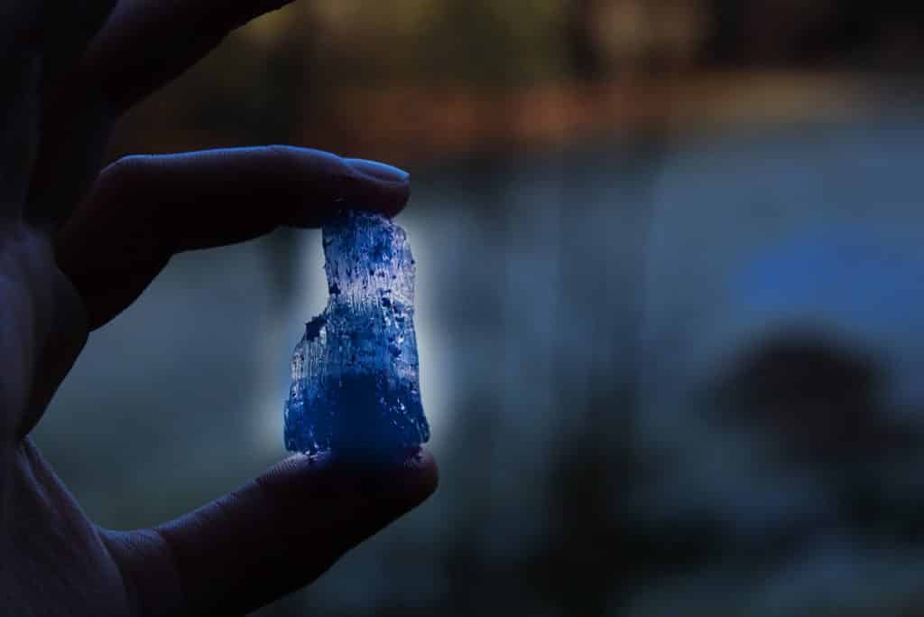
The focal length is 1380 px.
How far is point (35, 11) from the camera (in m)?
0.194
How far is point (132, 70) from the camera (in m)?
0.219
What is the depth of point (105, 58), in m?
0.215
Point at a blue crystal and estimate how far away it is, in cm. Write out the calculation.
Location: (359, 349)
Edge pixels: (348, 454), (374, 216)
Size in the image = √((374 − 348)² + (454 − 216)²) = 239 px
Real size ≈ 4.7 cm
Distance from the camera = focal length × real size ÷ size in the image = 1380 × 4.7 ÷ 239 = 27.1 cm
